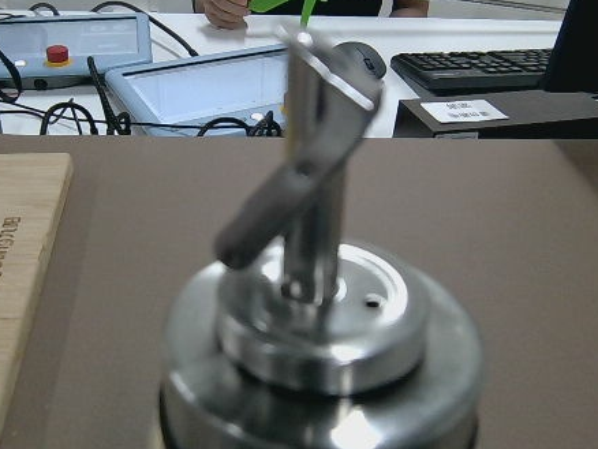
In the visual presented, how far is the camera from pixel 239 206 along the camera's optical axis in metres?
0.444

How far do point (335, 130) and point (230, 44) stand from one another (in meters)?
0.922

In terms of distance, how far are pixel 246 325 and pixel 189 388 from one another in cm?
2.1

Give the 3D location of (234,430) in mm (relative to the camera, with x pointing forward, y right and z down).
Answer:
(151, -15, 49)

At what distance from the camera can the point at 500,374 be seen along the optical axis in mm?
337

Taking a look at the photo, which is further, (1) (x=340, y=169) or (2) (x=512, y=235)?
(2) (x=512, y=235)

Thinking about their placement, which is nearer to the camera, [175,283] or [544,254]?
[175,283]

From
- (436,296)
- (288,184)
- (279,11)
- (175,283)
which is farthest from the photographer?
(279,11)

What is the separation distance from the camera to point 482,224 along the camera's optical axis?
1.480 ft

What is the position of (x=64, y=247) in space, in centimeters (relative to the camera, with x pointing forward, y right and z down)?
(38.8, -14.8, 1.5)

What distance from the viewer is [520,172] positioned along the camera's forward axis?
516mm

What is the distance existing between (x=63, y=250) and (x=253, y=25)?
80.3 centimetres

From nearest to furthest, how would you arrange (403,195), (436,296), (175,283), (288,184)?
1. (288,184)
2. (436,296)
3. (175,283)
4. (403,195)

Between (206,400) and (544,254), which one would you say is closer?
(206,400)

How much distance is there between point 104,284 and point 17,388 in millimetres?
83

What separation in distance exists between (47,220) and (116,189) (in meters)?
0.075

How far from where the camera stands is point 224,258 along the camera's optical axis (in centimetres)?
16.1

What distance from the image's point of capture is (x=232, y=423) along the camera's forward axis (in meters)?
0.151

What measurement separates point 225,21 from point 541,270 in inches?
30.75

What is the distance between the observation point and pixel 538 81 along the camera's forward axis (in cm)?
91.9

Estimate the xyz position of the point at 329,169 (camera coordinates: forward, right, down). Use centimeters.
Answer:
(14.7, 0.7, -1.3)

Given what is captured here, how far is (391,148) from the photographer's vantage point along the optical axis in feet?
1.752

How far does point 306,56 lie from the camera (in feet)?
0.467
